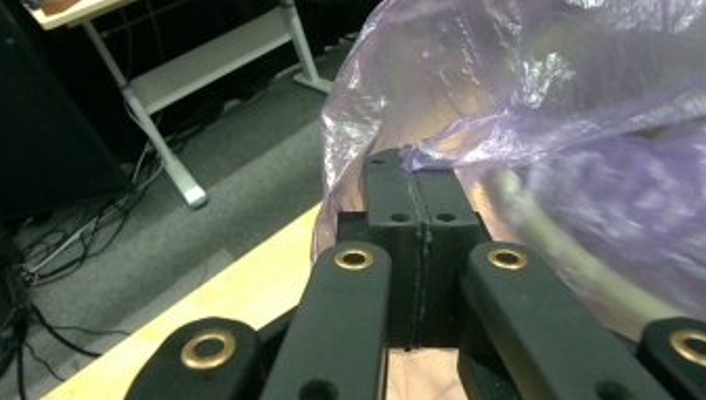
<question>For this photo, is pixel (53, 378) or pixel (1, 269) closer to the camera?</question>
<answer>Pixel (53, 378)</answer>
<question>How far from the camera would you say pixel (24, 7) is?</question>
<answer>131 cm</answer>
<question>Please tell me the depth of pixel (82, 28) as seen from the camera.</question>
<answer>154 cm</answer>
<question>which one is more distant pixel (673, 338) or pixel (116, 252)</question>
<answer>Pixel (116, 252)</answer>
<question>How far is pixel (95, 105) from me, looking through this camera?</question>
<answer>166 cm</answer>
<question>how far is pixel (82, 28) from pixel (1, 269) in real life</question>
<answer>83 cm</answer>
